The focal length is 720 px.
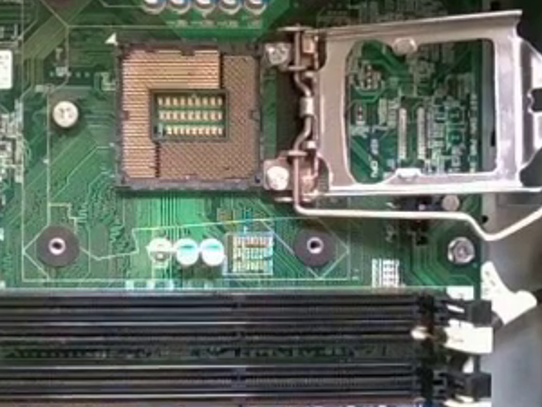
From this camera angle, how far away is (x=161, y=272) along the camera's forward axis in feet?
0.68

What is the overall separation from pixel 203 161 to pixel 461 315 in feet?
0.27

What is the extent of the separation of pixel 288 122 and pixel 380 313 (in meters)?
0.06

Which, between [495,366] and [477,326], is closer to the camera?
[477,326]

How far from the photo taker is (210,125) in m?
0.21

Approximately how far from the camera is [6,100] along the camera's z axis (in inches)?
7.85

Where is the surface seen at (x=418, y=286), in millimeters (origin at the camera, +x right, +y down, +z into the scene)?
(43, 25, 219)

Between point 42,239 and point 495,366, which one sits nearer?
point 42,239

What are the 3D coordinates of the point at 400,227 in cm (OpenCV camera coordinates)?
(3.7, 0.7, 21.9)

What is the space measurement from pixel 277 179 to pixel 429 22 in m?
0.06

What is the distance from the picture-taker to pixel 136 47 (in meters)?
0.20

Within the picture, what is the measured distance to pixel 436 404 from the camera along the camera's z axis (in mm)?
207

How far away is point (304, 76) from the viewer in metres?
0.21

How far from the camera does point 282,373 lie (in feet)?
0.68

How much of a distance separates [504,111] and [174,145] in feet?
0.29

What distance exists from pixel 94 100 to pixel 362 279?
0.310ft

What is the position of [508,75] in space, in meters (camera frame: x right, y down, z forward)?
(0.062, -0.034, 0.200)

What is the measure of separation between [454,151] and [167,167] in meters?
0.09

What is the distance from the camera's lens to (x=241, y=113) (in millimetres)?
209

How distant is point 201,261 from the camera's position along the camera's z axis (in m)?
0.21

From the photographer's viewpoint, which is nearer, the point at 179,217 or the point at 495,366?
the point at 179,217
